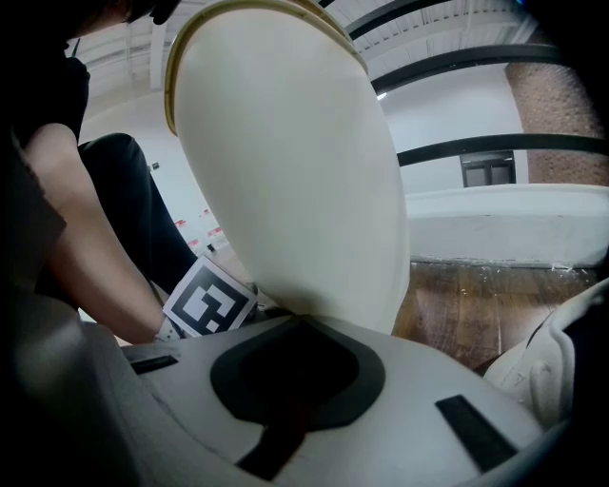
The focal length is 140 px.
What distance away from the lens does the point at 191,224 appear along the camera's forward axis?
1.615 m

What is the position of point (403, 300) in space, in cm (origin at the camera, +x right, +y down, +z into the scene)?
(17.5, 10.1, 21.5)

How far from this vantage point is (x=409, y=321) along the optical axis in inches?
7.08

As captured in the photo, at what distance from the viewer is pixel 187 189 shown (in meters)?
1.605

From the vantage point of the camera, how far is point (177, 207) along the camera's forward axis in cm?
152.5

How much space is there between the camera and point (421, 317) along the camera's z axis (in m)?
0.176

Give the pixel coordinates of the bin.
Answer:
(296, 172)

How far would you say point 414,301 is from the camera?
0.666 feet

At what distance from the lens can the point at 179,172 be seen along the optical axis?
5.002 ft

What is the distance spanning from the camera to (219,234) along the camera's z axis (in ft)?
5.933
